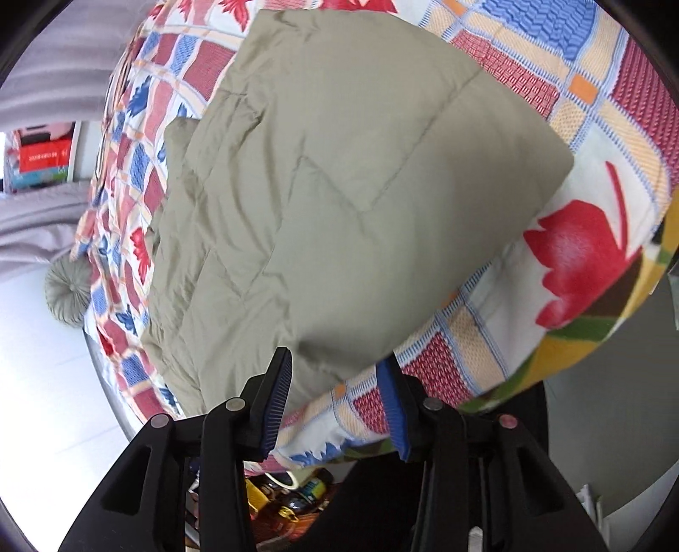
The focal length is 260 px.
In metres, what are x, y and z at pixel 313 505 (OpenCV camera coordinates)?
(-0.094, 1.066, 0.979)

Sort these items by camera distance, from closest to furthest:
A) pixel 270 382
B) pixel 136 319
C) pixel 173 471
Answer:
pixel 173 471 < pixel 270 382 < pixel 136 319

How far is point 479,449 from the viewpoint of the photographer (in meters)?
0.064

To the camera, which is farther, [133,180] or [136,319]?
[136,319]

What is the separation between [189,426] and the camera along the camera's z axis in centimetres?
7.1

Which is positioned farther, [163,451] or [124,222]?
[124,222]

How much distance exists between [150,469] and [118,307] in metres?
0.886

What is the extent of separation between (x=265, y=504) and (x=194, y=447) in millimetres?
1367

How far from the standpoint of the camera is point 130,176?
1.462 feet

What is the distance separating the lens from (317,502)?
39.11 inches

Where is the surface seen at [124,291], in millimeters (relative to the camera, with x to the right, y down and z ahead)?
(-624, 2, 605)

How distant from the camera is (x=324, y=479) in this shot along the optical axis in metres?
1.074

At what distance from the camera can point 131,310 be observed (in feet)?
1.996

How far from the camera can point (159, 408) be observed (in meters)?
0.622

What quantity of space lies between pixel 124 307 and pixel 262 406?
85.6cm

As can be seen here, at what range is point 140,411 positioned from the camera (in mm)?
600

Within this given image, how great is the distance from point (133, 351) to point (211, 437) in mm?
858
